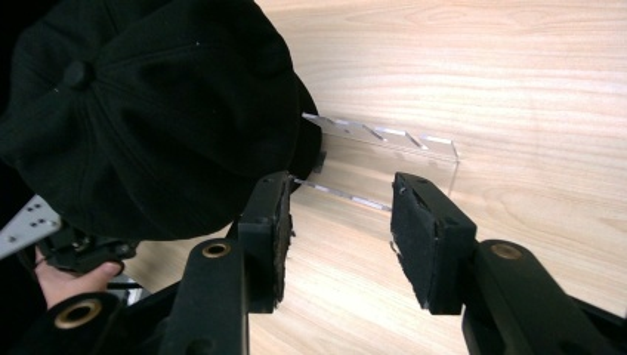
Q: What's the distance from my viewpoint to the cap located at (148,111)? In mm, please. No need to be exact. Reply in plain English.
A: Along the camera's viewing axis, the cap located at (148,111) is 195mm out.
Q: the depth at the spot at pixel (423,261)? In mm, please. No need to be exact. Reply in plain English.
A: In this image, the depth of the spot at pixel (423,261) is roughly 80mm.
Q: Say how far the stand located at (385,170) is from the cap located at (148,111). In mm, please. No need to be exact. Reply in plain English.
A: The stand located at (385,170) and the cap located at (148,111) sit about 228mm from each other.
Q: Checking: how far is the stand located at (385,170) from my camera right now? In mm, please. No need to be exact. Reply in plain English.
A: The z-distance from the camera to the stand located at (385,170) is 337mm.
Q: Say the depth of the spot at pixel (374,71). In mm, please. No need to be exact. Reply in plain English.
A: Relative to the camera, the spot at pixel (374,71) sits at a depth of 361mm.
